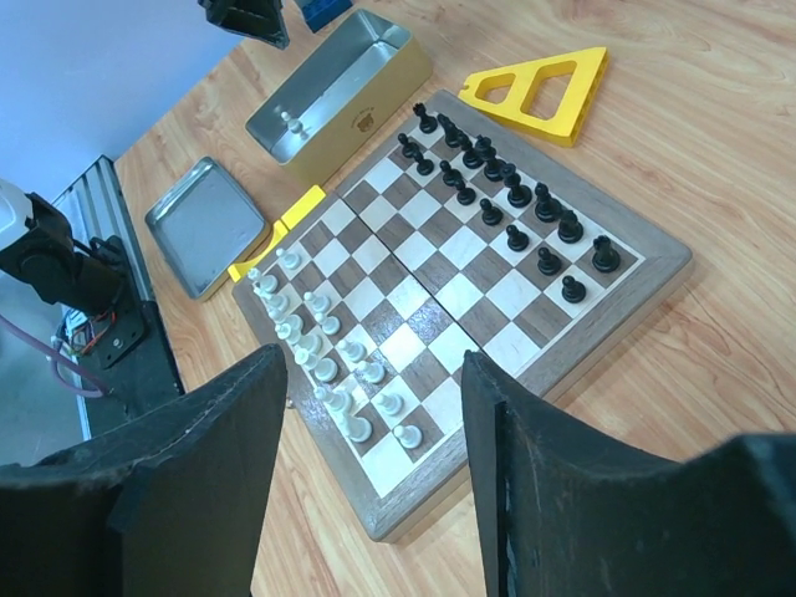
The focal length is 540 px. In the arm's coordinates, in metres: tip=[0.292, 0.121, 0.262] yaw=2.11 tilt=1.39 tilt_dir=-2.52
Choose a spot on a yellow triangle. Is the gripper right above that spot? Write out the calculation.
Yellow triangle: at (582, 62)
Spot straight below the gripper: (542, 489)
Gap right in the picture ≈ 0.085 m
Gap up in the picture ≈ 0.343 m
Picture right, in the arm's axes = (cos(yaw), sin(yaw)) = (cos(2.11), sin(2.11)) = (-0.513, 0.858)
Picture up, in the arm's axes = (-sin(yaw), cos(yaw)) = (-0.858, -0.513)
Move = gap right * picture right + gap up * picture up = 0.085 * (-0.513, 0.858) + 0.343 * (-0.858, -0.513) = (-0.338, -0.103) m
New position = tip + move = (0.292, 0.121) + (-0.338, -0.103) = (-0.046, 0.018) m
Length of the move = sqrt((-0.338)^2 + (-0.103)^2) = 0.353 m
Lined up (within 0.02 m)? 0.353 >= 0.02, so no
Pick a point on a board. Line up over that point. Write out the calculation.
Board: at (435, 292)
Spot straight below the gripper: (542, 489)
Gap right in the picture ≈ -0.059 m
Gap up in the picture ≈ 0.147 m
Picture right, in the arm's axes = (cos(yaw), sin(yaw)) = (cos(2.11), sin(2.11)) = (-0.513, 0.858)
Picture up, in the arm's axes = (-sin(yaw), cos(yaw)) = (-0.858, -0.513)
Move = gap right * picture right + gap up * picture up = -0.059 * (-0.513, 0.858) + 0.147 * (-0.858, -0.513) = (-0.096, -0.126) m
New position = tip + move = (0.292, 0.121) + (-0.096, -0.126) = (0.196, -0.005) m
Length of the move = sqrt((-0.096)^2 + (-0.126)^2) = 0.158 m
Lined up before the move (within 0.02 m)? 0.158 >= 0.02, so no
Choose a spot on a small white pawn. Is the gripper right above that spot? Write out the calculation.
Small white pawn: at (407, 432)
Spot straight below the gripper: (542, 489)
Gap right in the picture ≈ -0.081 m
Gap up in the picture ≈ 0.039 m
Picture right, in the arm's axes = (cos(yaw), sin(yaw)) = (cos(2.11), sin(2.11)) = (-0.513, 0.858)
Picture up, in the arm's axes = (-sin(yaw), cos(yaw)) = (-0.858, -0.513)
Move = gap right * picture right + gap up * picture up = -0.081 * (-0.513, 0.858) + 0.039 * (-0.858, -0.513) = (0.008, -0.090) m
New position = tip + move = (0.292, 0.121) + (0.008, -0.090) = (0.300, 0.031) m
Length of the move = sqrt(0.008^2 + (-0.090)^2) = 0.090 m
Lined up (within 0.02 m)? 0.090 >= 0.02, so no
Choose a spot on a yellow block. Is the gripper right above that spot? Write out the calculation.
Yellow block: at (311, 198)
Spot straight below the gripper: (542, 489)
Gap right in the picture ≈ -0.186 m
Gap up in the picture ≈ 0.286 m
Picture right, in the arm's axes = (cos(yaw), sin(yaw)) = (cos(2.11), sin(2.11)) = (-0.513, 0.858)
Picture up, in the arm's axes = (-sin(yaw), cos(yaw)) = (-0.858, -0.513)
Move = gap right * picture right + gap up * picture up = -0.186 * (-0.513, 0.858) + 0.286 * (-0.858, -0.513) = (-0.150, -0.306) m
New position = tip + move = (0.292, 0.121) + (-0.150, -0.306) = (0.142, -0.185) m
Length of the move = sqrt((-0.150)^2 + (-0.306)^2) = 0.341 m
Lined up (within 0.02 m)? 0.341 >= 0.02, so no
